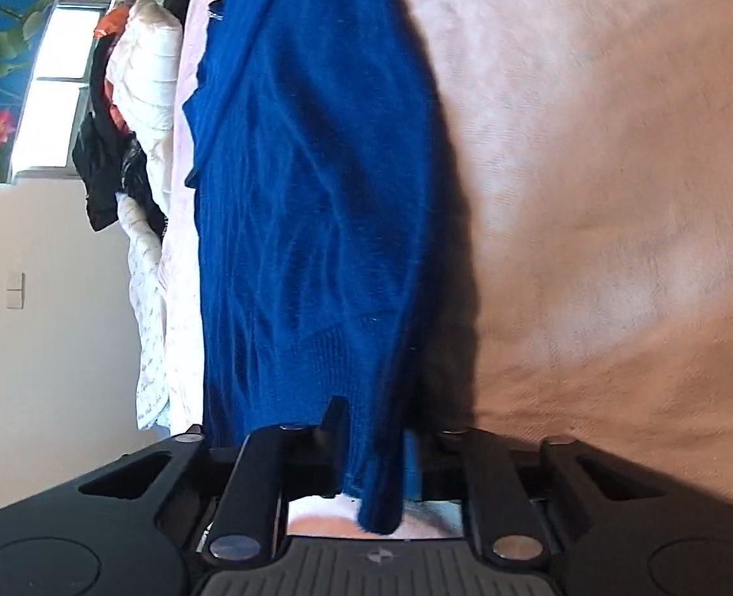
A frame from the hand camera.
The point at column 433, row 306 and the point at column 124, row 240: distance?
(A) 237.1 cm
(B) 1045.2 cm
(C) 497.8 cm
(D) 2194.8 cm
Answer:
A
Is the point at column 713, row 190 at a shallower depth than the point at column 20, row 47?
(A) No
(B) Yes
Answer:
B
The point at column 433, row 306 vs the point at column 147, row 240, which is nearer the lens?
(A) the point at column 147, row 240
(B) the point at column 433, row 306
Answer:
B
